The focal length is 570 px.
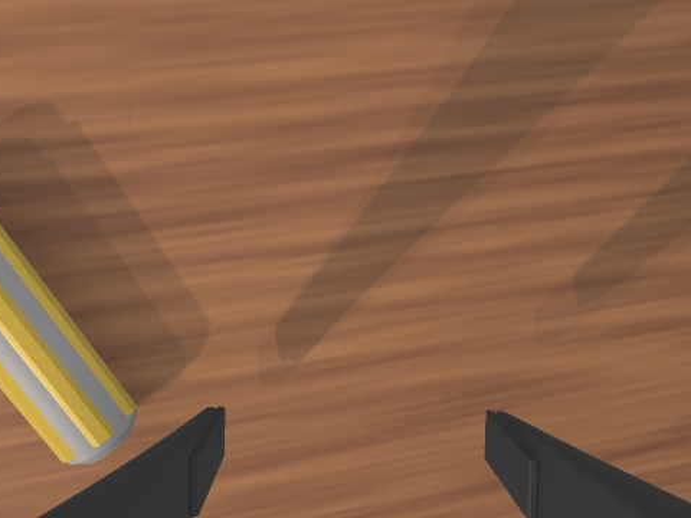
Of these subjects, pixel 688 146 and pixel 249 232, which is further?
pixel 688 146

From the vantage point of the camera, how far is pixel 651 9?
17.9cm

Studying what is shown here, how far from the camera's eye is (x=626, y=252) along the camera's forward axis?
19.6cm

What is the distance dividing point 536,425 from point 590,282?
0.05 metres

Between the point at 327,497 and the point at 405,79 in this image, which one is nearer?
the point at 405,79

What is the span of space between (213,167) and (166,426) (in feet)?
0.26

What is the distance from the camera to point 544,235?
0.19 m

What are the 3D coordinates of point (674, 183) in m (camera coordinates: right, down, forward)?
(0.109, -0.025, 0.194)

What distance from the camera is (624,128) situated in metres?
0.19

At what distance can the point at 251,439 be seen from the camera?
0.18m

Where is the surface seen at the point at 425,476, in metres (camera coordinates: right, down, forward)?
(0.027, 0.075, 0.199)

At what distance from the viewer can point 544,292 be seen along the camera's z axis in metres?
0.19

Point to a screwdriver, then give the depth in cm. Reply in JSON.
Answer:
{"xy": [0, 310], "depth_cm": 13.4}

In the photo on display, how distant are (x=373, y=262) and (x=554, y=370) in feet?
0.25

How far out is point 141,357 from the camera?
0.550ft

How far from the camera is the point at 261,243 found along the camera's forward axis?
0.17 m

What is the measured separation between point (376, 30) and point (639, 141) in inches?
3.68
